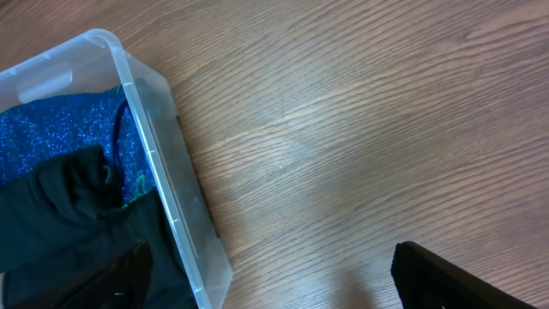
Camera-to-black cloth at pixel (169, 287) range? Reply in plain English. The camera sees the black cloth at pixel (169, 287) at a depth of 343 millimeters.
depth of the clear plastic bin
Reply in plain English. The depth at the clear plastic bin is 355 millimeters.
